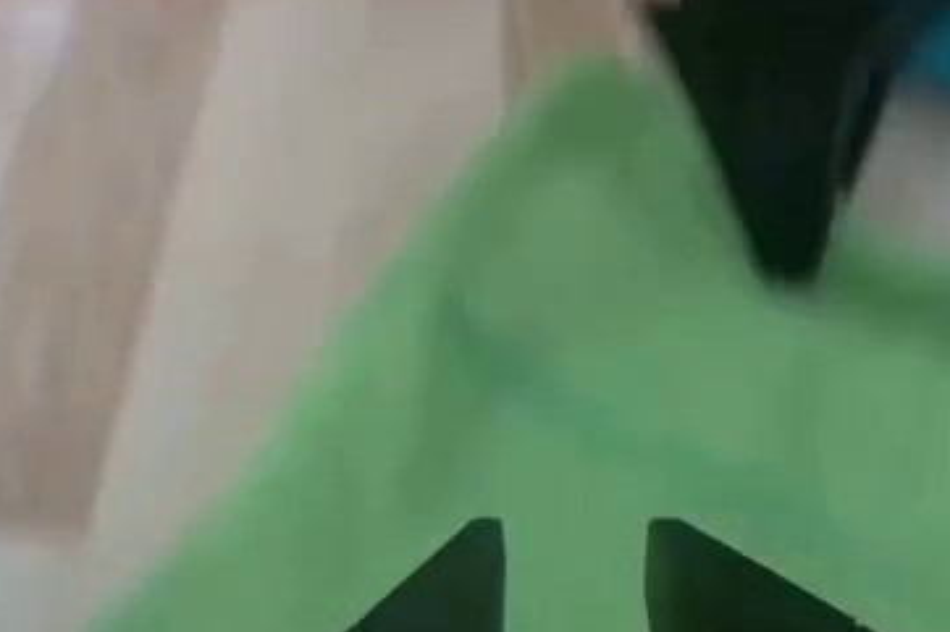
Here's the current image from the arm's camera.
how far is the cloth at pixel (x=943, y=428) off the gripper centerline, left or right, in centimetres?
Right: 9.1 centimetres
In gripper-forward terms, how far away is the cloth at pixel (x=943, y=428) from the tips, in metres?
Roughly 0.083 metres
